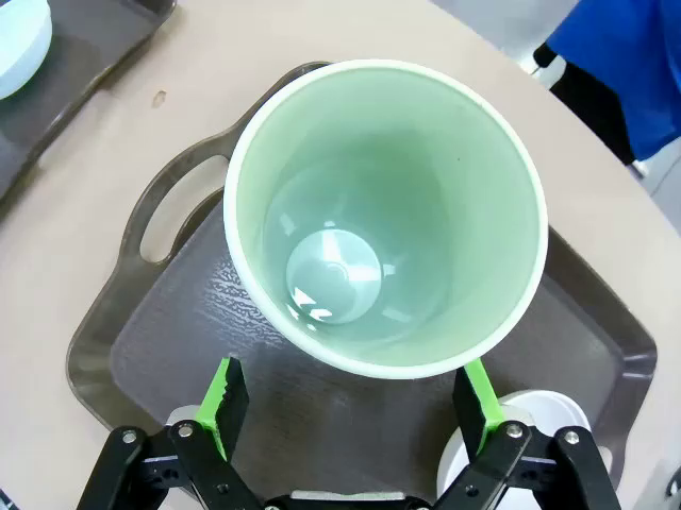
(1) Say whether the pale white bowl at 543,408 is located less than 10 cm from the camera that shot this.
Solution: No
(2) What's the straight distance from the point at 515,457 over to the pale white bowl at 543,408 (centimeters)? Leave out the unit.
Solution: 15.4
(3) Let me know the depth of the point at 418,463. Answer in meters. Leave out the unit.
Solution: 0.241
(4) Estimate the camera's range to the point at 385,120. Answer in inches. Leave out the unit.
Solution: 4.9
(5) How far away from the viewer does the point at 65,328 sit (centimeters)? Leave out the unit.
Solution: 22.6
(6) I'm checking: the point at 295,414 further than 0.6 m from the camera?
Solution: No
